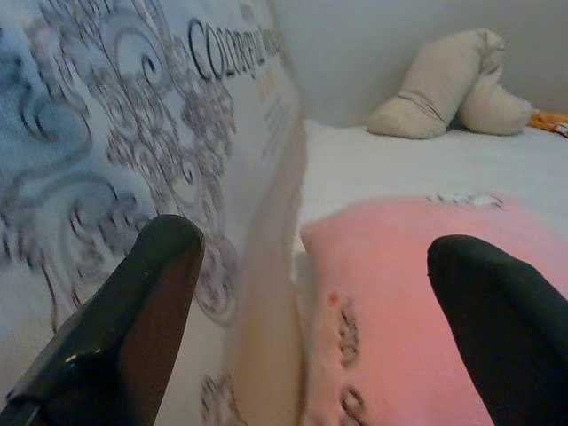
What's the front-to-back distance from the point at <522, 319> to the point at <21, 130>, relative to the camera? Something like 7.4 centimetres.
distance camera the point at <60, 182> It's 15.4 centimetres away.
What's the depth of the point at <487, 250> in this frame? The depth is 8.8 centimetres.
Tell me how far into the scene the point at <152, 59> sits, measured from the camera. It's roughly 25.4 centimetres from the lens.
Estimate how far from the lens the point at <99, 214> is. 17.4 centimetres or so.
What distance is the point at <442, 153> from the camera at? Depth: 91.3 centimetres.
Measure the point at <21, 130> to the point at <60, 182>, straight line. Best guess: 2.4 centimetres.
